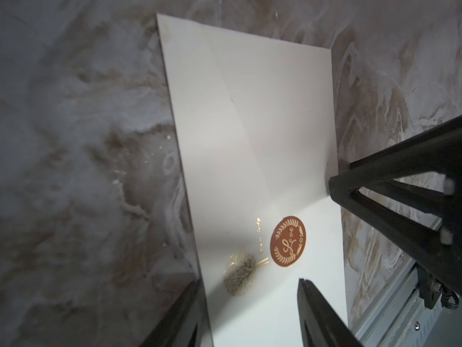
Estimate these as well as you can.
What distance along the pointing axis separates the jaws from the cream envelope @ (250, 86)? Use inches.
2.1

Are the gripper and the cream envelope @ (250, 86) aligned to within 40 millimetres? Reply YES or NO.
NO

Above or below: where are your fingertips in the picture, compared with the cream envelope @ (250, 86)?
below

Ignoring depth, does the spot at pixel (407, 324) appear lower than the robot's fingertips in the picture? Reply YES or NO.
YES

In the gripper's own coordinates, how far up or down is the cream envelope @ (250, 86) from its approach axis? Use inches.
up 3.3

